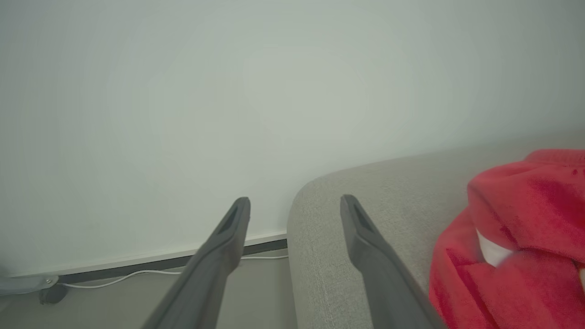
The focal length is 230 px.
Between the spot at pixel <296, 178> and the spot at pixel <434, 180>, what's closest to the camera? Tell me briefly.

The spot at pixel <434, 180> is nearer.

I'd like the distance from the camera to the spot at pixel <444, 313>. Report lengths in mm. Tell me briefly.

I'd say 178 millimeters.

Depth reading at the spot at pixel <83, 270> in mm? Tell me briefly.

Estimated at 693 millimeters.

